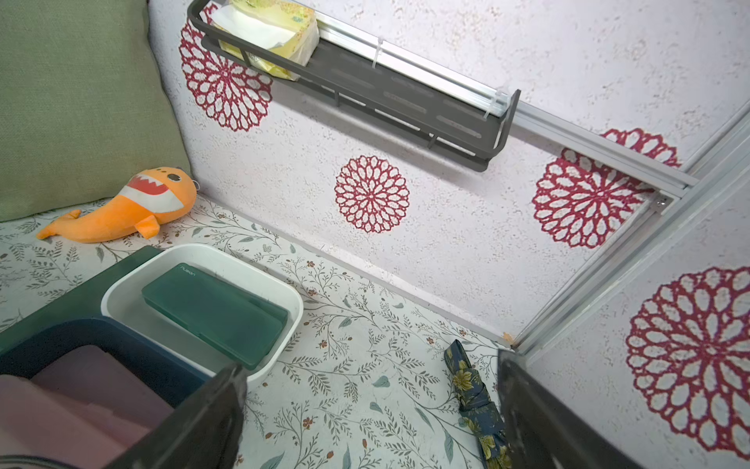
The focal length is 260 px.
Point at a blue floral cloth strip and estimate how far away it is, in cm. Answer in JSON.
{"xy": [477, 409], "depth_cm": 41.9}
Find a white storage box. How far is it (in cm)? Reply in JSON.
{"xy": [123, 303], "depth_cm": 37.3}
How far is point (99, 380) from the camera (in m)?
0.31
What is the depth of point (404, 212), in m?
0.57
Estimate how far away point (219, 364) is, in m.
0.38
